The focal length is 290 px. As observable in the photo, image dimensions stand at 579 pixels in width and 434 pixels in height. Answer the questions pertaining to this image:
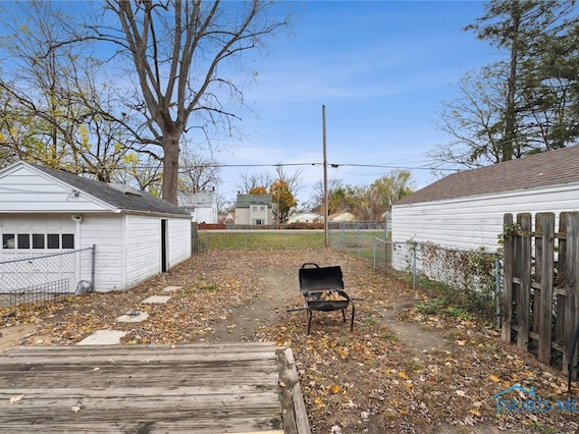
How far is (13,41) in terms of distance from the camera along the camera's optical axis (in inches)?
578

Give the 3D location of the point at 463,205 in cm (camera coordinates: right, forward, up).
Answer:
(498, 868, 33)

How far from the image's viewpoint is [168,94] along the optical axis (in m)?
15.5

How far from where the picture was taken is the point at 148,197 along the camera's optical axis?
12944 mm

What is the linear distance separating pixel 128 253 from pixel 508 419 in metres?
8.69

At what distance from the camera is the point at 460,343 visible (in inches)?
178

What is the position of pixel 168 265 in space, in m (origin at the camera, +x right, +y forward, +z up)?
(-4.98, 11.92, -1.99)

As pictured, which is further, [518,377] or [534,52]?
[534,52]

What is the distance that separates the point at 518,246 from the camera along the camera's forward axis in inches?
167

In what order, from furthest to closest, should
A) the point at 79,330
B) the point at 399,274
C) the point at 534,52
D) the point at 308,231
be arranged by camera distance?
the point at 308,231
the point at 534,52
the point at 399,274
the point at 79,330

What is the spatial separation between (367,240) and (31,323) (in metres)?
21.8

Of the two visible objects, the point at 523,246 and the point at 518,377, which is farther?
the point at 523,246

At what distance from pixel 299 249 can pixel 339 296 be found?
14.0m

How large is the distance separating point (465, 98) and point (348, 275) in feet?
53.0

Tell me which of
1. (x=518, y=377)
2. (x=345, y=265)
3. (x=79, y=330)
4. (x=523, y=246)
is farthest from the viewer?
(x=345, y=265)

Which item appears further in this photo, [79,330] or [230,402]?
[79,330]

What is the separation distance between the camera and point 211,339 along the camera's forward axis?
187 inches

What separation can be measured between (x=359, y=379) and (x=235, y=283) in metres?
6.05

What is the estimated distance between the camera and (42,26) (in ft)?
48.4

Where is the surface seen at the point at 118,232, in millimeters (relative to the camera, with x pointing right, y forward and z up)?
(-4805, 8087, -445)

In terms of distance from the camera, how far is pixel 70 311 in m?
6.14

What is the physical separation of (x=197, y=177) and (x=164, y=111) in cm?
3135

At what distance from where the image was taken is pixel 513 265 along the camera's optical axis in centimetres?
432
